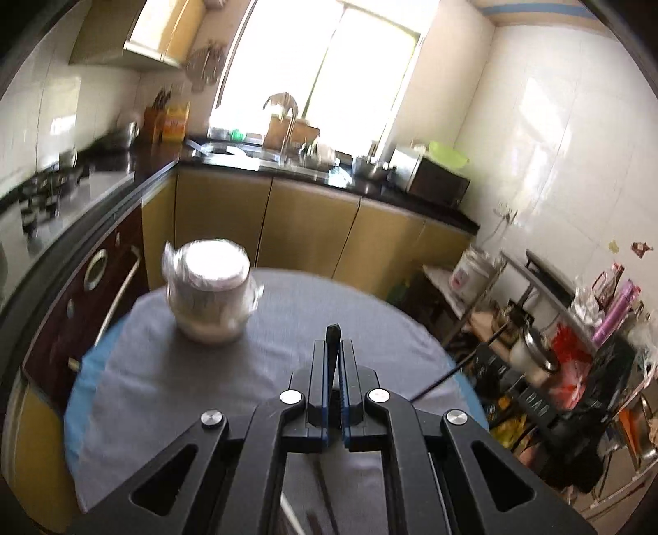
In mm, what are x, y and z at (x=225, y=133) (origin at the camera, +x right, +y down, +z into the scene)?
(-637, -919, 1269)

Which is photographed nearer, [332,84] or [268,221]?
[268,221]

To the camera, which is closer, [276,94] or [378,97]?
[276,94]

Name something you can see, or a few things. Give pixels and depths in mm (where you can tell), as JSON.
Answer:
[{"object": "stove", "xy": [45, 193]}, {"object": "dark chopstick", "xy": [332, 334], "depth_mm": 131}, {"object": "grey cloth", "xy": [205, 370], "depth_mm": 404}, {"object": "rice cooker", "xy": [472, 275], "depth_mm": 1124}]

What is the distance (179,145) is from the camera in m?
1.032

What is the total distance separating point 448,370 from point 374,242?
2.802 feet

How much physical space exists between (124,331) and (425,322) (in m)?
1.612

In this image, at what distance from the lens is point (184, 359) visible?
15.90 inches

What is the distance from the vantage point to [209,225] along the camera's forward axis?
1.042 meters

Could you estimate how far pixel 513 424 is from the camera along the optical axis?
661mm

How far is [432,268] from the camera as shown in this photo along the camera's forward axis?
142.5 cm

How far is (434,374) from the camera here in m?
0.571

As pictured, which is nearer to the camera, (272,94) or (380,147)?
(272,94)

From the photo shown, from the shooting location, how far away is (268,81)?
3.818 feet

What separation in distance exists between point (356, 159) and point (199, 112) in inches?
40.65

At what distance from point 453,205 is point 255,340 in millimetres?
1527

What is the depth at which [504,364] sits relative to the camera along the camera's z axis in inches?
7.21

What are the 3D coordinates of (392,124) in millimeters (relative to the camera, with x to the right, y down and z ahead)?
(436, -1083, 1450)
